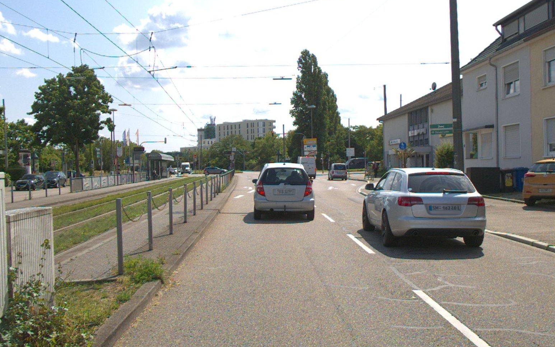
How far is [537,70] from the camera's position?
2597 centimetres

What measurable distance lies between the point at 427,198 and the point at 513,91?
69.6 feet

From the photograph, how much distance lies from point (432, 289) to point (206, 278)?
9.44ft

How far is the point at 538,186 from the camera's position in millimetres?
18579

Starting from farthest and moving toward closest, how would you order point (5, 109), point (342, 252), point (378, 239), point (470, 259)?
point (5, 109), point (378, 239), point (342, 252), point (470, 259)

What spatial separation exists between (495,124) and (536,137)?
4.62 m

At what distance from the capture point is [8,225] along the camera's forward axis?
4251 millimetres

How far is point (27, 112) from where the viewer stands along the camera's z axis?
6945 centimetres

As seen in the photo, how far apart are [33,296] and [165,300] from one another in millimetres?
2205

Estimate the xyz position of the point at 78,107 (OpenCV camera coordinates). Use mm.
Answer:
(-23174, -7352, 67732)

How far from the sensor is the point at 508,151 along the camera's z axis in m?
29.4

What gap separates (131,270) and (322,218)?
9.76 meters

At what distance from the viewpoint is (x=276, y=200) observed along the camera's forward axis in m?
16.0

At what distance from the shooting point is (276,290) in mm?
7060

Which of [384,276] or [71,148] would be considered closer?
[384,276]

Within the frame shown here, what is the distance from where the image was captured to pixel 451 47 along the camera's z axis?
25366 mm

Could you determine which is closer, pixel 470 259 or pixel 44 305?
pixel 44 305

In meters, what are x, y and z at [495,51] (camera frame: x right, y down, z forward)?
(11.97, -6.39, 31.63)

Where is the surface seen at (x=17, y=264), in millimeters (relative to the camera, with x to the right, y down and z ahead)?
(-1903, 634, 4284)

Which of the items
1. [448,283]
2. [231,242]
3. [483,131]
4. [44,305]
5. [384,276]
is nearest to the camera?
[44,305]

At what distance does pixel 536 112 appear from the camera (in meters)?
26.1

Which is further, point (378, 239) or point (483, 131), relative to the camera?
point (483, 131)

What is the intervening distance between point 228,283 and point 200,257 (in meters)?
2.29
